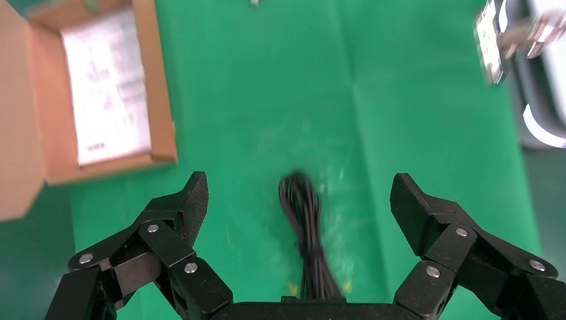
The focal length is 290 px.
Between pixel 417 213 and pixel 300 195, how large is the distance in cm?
19.9

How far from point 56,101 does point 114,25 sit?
0.449 ft

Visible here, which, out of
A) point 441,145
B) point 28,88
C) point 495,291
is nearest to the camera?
point 495,291

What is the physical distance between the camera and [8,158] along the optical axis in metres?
0.403

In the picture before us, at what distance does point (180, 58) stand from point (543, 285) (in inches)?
15.20

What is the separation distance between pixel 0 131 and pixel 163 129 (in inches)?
10.14

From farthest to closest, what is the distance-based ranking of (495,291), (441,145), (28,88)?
1. (28,88)
2. (441,145)
3. (495,291)

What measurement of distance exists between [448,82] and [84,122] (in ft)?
1.504

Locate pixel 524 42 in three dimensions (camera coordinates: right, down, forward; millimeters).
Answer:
(220, -111, 262)

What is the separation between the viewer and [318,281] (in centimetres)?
31.1

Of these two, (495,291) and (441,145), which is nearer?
(495,291)

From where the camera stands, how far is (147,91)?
0.352 metres

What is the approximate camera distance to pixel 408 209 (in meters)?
0.134

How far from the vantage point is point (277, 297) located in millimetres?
337

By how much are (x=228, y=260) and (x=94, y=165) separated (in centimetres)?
23.0

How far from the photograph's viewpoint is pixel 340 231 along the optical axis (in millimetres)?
317

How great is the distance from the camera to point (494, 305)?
99 millimetres

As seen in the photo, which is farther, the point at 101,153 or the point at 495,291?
the point at 101,153

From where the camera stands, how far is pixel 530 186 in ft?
0.892

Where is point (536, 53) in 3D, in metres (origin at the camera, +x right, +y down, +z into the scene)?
(0.236, -0.103, 0.269)

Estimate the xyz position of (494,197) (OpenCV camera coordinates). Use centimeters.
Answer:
(20.5, 3.3, 28.0)

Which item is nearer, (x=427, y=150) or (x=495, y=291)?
(x=495, y=291)

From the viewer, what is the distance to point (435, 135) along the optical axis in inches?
11.49
